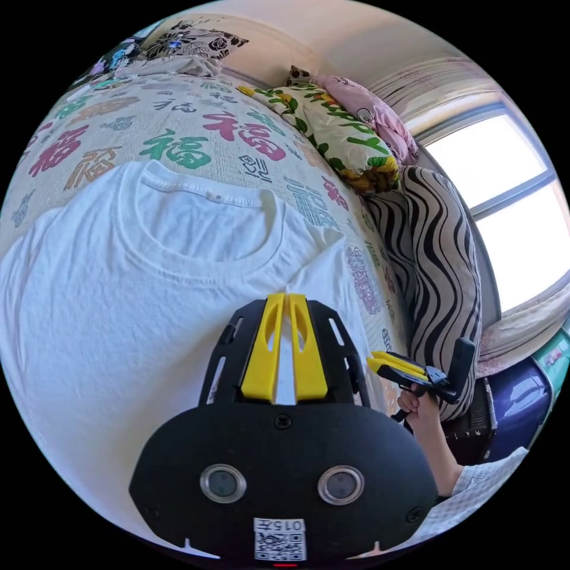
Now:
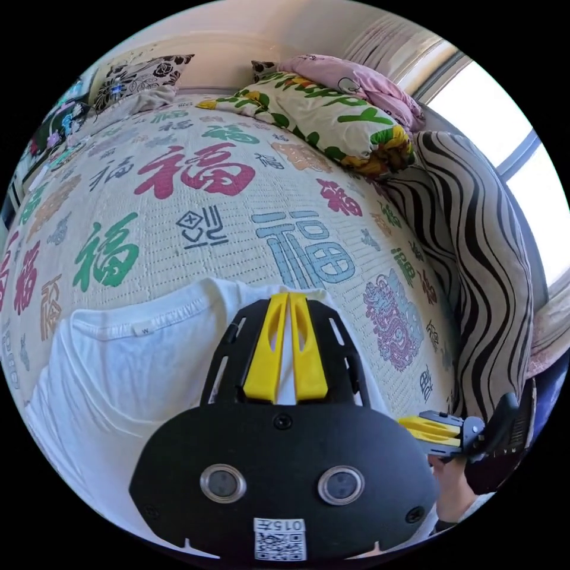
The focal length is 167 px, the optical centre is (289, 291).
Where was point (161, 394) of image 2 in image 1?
[215, 241]
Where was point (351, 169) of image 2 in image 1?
[345, 180]
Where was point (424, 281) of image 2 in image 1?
[386, 274]
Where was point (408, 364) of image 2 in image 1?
[374, 313]
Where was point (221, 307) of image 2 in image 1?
[272, 210]
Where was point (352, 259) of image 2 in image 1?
[340, 229]
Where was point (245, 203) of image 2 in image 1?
[280, 168]
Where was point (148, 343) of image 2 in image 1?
[214, 207]
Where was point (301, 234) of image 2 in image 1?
[312, 200]
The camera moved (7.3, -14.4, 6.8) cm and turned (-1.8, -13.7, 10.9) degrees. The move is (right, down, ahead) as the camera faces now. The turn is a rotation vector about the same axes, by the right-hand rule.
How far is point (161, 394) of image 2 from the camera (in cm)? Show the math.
Match in image 1: (215, 241)
Lens distortion: too large to triangulate
Depth by eye ≈ 11.2 cm
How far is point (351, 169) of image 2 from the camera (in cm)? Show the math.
Match in image 1: (345, 180)
Lens distortion: too large to triangulate
Depth by eye ≈ 51.8 cm
